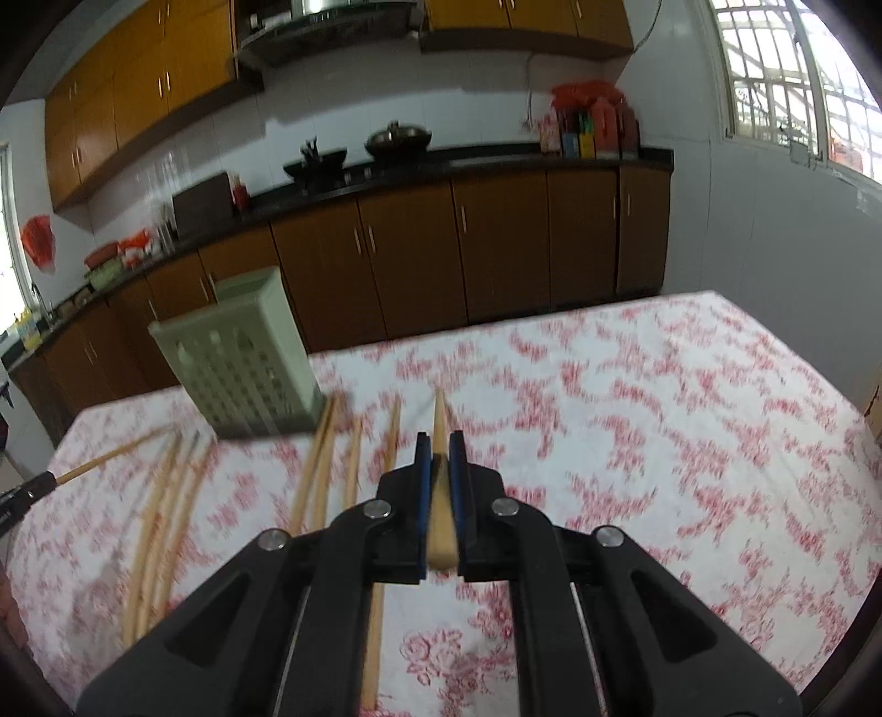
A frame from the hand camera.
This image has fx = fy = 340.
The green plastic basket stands 0.142 metres high.
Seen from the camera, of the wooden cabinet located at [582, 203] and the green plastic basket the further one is the wooden cabinet.
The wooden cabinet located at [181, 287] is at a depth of 1.213 metres.
